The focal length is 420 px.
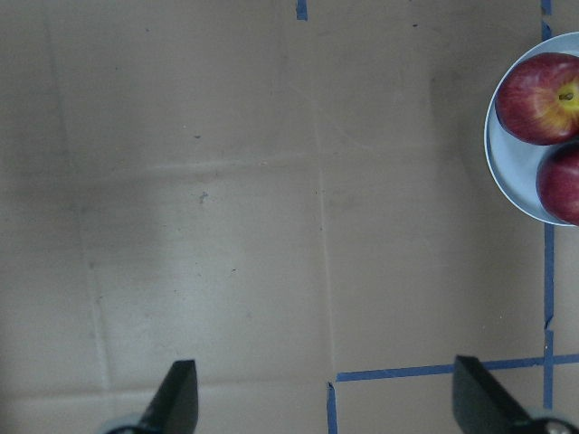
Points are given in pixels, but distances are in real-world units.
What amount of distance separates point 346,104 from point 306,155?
6.4cm

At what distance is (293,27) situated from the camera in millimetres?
407

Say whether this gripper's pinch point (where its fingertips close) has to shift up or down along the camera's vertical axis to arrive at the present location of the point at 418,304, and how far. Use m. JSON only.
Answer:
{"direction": "down", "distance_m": 0.035}

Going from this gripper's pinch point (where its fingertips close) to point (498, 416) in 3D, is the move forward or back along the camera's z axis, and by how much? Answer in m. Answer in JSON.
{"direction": "back", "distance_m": 0.047}

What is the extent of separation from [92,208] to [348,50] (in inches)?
11.95

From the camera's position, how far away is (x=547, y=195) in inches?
15.38

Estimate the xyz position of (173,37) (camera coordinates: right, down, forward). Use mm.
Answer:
(-119, -173, 408)

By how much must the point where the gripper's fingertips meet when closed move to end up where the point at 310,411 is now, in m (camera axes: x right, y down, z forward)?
(0.006, 0.156, 0.297)

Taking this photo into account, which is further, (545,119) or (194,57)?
(194,57)

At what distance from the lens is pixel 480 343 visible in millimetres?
446

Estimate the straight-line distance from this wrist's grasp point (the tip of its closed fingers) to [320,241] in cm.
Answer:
27.6

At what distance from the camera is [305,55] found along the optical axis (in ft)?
1.346

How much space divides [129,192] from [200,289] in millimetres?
124

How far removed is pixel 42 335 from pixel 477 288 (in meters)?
0.467

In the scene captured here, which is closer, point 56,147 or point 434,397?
point 56,147

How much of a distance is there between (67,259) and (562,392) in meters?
0.550

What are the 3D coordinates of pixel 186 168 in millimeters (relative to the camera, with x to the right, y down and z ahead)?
(-110, -46, 424)

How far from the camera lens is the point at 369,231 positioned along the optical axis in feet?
1.417

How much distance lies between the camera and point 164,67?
0.412 meters

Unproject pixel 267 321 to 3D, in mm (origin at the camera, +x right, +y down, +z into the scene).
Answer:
(-29, 114, 444)

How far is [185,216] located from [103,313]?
13.7 cm

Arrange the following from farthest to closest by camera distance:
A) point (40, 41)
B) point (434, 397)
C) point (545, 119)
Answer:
point (434, 397) > point (40, 41) > point (545, 119)

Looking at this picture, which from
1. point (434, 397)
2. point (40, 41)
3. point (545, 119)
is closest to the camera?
point (545, 119)

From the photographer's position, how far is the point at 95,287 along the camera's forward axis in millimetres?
440

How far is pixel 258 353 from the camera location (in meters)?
0.449

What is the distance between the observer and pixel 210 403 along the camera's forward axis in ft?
1.498

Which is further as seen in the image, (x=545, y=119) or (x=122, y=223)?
(x=122, y=223)
